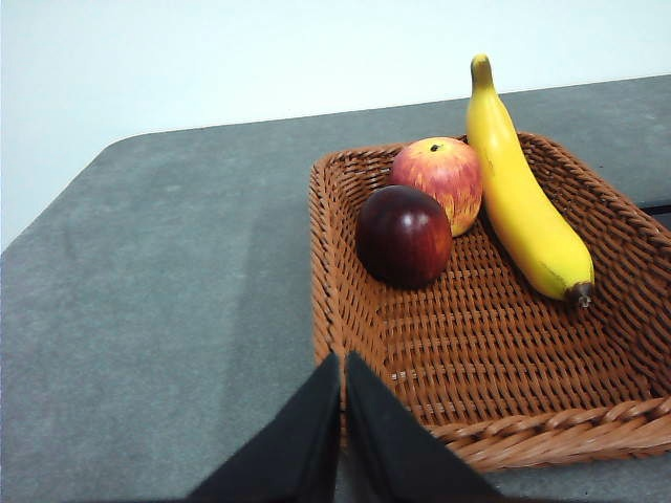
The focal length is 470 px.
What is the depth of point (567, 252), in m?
0.279
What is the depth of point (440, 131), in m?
0.597
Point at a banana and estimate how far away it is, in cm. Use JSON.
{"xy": [518, 198], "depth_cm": 32.2}
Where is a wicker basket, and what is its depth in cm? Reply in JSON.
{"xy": [494, 347], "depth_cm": 27.2}
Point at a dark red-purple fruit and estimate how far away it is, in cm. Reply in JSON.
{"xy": [404, 237], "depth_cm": 29.3}
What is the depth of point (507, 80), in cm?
70.8
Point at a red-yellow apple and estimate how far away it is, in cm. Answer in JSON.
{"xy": [439, 178], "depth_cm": 32.9}
